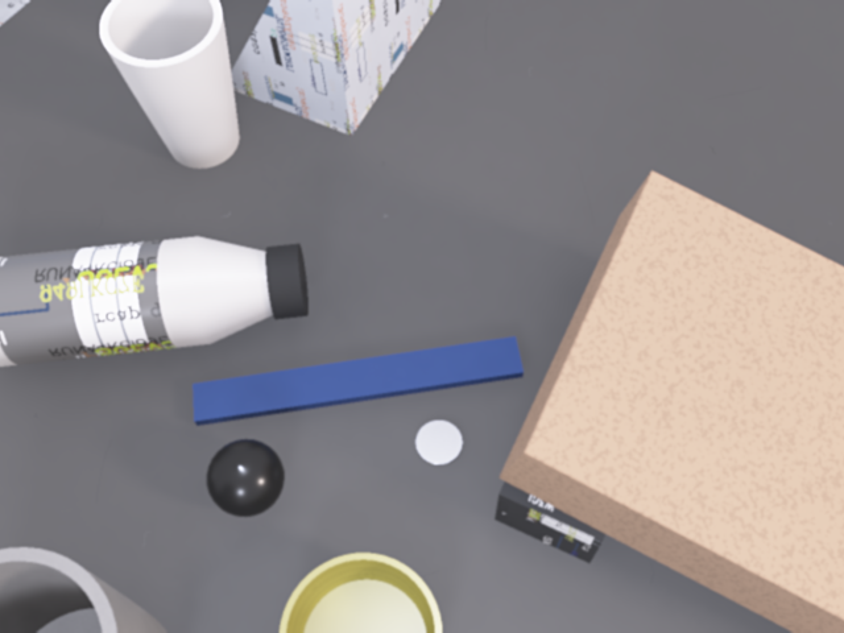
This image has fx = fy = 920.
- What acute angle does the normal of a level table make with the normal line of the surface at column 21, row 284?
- 5°
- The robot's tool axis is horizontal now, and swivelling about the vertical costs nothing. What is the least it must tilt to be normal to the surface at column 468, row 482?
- 90°
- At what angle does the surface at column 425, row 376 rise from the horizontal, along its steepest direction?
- 0°
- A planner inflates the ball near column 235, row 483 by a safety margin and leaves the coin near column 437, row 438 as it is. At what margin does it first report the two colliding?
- 5 centimetres
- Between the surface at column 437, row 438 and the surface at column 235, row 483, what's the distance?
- 8 centimetres
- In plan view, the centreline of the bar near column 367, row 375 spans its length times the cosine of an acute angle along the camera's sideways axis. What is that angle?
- 9°
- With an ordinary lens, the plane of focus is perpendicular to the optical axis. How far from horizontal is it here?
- 28°
